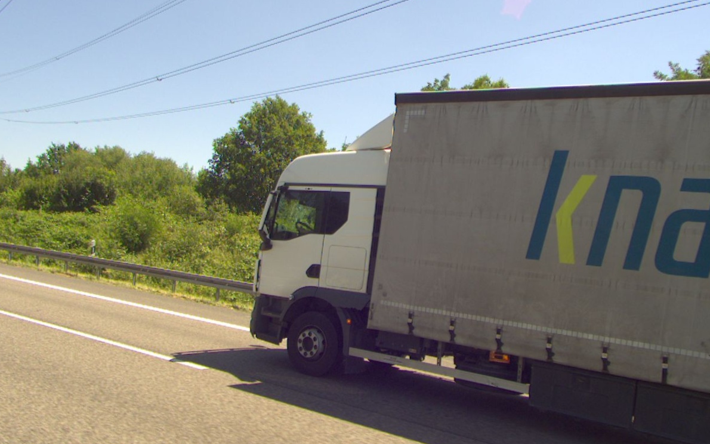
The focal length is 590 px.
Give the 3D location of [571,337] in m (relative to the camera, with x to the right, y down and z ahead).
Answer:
(2.29, 1.17, 6.12)

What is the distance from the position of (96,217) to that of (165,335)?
2517 cm

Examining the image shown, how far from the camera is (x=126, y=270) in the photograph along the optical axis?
1999cm

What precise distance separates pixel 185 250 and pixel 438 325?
19.3m

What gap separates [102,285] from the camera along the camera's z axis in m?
19.7

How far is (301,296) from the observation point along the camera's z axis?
836cm

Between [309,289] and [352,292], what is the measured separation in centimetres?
74

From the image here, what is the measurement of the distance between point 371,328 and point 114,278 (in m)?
18.4

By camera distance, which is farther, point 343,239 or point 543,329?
point 343,239

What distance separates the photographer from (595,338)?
19.7ft

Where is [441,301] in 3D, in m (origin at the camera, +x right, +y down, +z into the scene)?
(1.03, 0.92, 6.97)

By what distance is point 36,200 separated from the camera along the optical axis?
135 ft

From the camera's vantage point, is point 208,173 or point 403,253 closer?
point 403,253

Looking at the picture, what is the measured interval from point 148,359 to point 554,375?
17.0ft

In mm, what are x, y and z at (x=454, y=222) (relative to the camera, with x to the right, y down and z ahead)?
(1197, 14, 7037)

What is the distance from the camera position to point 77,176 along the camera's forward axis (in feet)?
130

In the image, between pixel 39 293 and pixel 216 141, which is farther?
pixel 216 141

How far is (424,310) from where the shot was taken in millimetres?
7091

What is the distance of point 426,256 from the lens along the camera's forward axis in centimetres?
736

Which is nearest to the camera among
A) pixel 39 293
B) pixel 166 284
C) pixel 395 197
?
pixel 395 197

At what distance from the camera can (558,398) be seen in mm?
6265

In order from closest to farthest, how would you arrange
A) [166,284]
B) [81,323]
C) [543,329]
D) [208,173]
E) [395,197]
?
[543,329] < [395,197] < [81,323] < [166,284] < [208,173]

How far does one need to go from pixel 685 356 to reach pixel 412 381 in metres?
3.28
